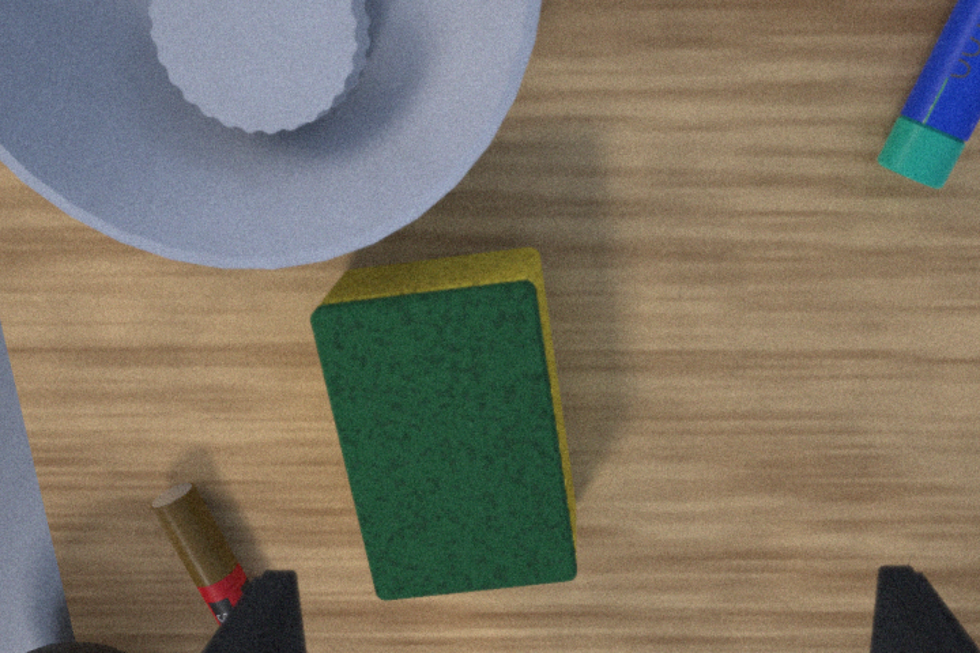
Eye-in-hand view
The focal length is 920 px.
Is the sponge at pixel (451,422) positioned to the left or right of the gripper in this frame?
left
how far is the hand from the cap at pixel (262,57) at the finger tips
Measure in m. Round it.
0.16 m
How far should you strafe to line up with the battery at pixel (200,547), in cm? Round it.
12 cm to the left
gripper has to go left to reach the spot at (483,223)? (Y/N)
Y
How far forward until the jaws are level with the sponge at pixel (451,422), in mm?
91 mm
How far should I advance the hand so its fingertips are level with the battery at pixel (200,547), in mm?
117 mm
